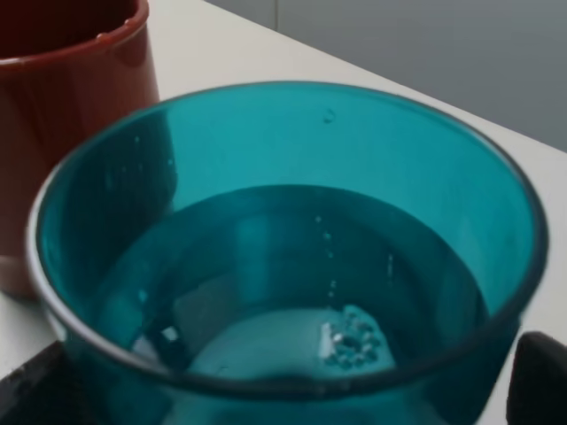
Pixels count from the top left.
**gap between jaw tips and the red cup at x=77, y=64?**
~3.8 inches

